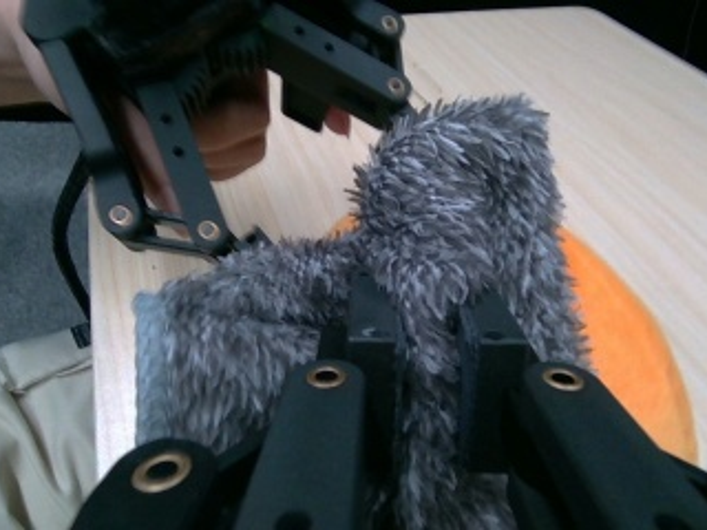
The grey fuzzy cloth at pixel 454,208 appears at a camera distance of 3.5 inches.
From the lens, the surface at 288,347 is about 3.5 inches away.
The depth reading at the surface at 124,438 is 7.8 inches.
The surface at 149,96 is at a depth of 5.2 inches.
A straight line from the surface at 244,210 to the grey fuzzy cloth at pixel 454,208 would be 8.9 inches long.
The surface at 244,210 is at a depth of 11.8 inches.
